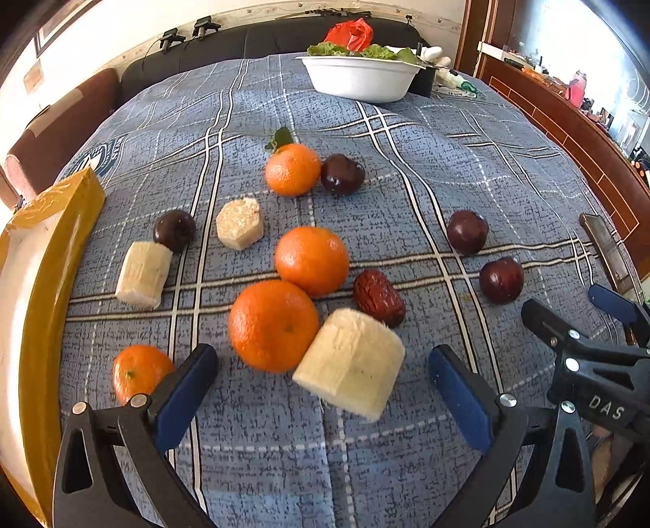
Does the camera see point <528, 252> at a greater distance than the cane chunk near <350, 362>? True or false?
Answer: True.
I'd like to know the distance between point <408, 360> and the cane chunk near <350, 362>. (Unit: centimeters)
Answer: Around 4.8 centimeters, point to point.
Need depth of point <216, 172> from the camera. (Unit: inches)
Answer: Somewhere near 7.2 inches.
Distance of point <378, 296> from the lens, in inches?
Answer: About 4.4 inches.
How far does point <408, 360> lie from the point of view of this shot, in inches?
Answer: About 4.4 inches from the camera.
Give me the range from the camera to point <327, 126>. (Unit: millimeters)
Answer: 215 millimeters.
